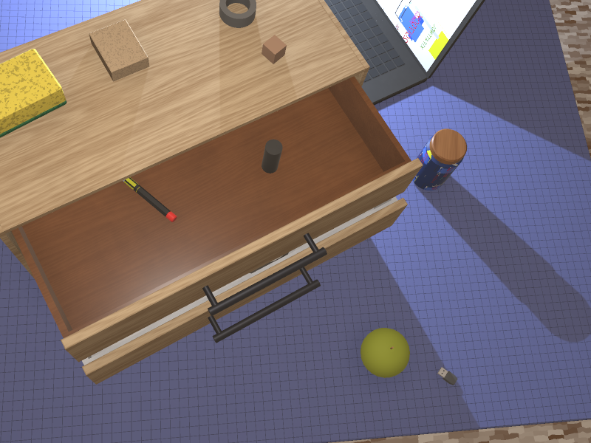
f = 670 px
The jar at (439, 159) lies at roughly 108.3 cm from the camera.
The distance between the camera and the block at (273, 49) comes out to 86.2 cm.
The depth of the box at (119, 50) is 83.1 cm.
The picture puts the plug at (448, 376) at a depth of 106.7 cm.
